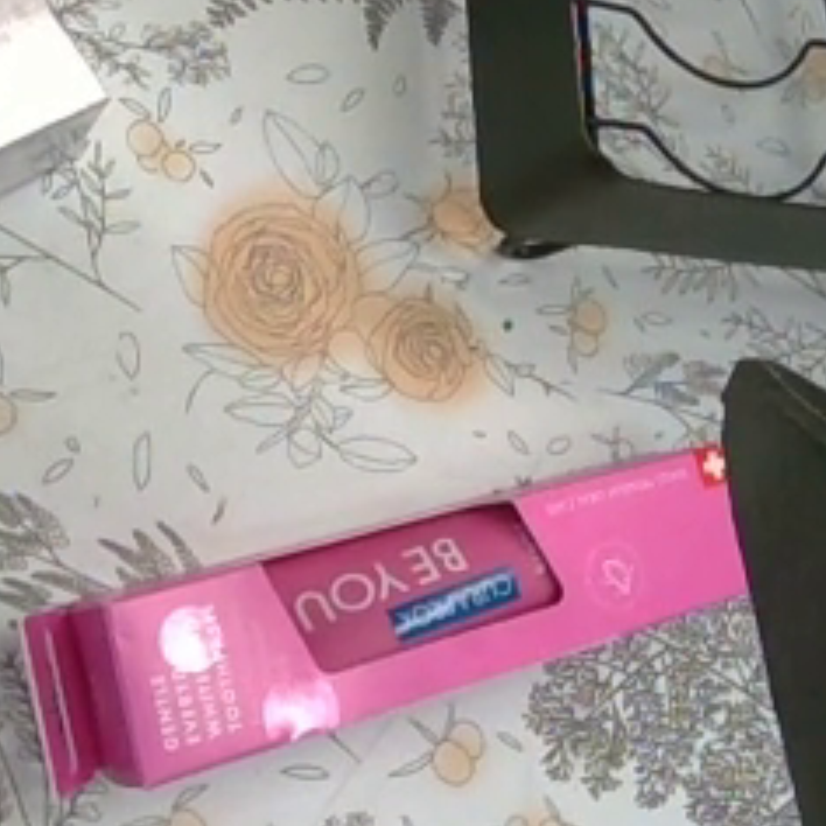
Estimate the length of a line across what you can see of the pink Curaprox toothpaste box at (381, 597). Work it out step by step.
Actual size: about 3.7 cm
Endpoints: (365, 535), (408, 700)
Size in pixels = sqrt((408 - 365)^2 + (700 - 535)^2) = 171 px
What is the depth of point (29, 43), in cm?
29.4
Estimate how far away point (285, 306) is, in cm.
34.0
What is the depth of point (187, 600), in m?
0.276
